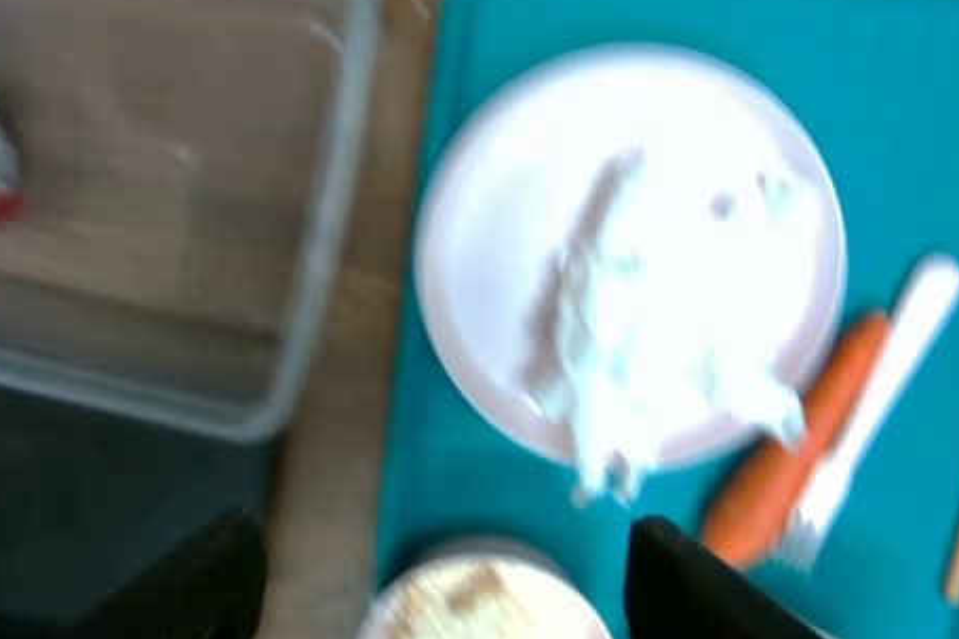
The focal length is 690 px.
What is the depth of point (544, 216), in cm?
31.9
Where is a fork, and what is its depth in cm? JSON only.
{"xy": [934, 287], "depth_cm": 30.5}
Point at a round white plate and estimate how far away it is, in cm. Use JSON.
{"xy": [616, 98], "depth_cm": 30.4}
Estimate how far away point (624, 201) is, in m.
0.314
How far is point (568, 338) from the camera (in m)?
0.306
